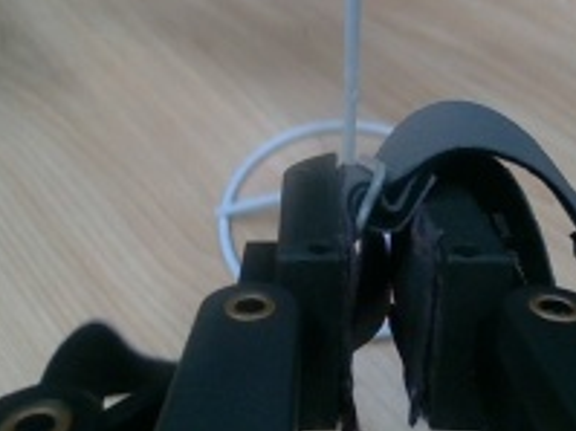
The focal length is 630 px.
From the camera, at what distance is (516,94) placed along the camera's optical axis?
380 millimetres

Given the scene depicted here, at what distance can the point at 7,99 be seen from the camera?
1.262 feet

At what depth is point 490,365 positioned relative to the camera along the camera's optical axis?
78 millimetres

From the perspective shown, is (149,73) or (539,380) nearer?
(539,380)

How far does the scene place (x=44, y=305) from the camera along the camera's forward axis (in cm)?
29.7

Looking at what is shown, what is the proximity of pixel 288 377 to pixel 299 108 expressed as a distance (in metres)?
0.324

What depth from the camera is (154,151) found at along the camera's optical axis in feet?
1.167

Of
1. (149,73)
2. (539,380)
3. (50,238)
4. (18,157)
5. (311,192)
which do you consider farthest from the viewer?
(149,73)

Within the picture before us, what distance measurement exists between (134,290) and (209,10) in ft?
0.745

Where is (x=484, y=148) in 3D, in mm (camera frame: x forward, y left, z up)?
(95, -30, 10)

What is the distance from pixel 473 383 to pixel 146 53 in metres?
0.371

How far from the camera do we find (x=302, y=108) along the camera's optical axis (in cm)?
37.6

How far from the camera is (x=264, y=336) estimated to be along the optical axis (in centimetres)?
6.8

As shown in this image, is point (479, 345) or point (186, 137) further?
point (186, 137)

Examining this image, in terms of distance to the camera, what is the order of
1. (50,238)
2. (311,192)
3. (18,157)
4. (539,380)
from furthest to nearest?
(18,157) → (50,238) → (311,192) → (539,380)

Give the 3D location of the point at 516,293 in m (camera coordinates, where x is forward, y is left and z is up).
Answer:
(0.074, -0.027, -0.009)

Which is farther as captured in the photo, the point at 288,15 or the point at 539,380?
the point at 288,15

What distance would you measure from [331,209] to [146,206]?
0.832 ft

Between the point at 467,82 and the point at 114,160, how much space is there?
218mm

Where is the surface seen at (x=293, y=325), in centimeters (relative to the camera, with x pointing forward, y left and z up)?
(7.0, -0.1, -1.2)

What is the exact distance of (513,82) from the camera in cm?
38.7

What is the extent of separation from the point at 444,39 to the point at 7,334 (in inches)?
12.37

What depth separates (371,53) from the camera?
1.334ft
